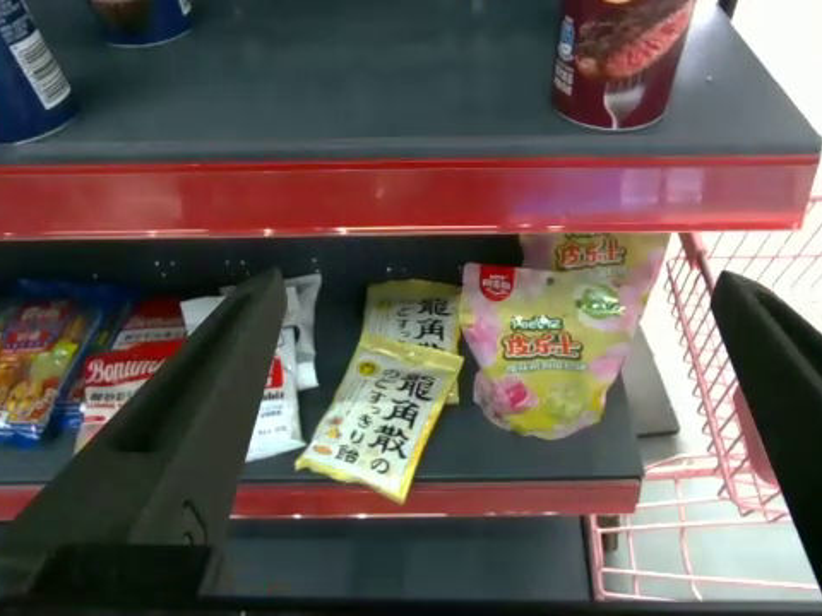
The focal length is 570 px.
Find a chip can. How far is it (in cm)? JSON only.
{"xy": [620, 40], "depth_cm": 26.5}
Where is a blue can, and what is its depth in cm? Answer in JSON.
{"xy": [156, 26], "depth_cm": 38.0}
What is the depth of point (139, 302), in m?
0.781
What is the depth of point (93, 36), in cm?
39.5
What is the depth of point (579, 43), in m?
0.275
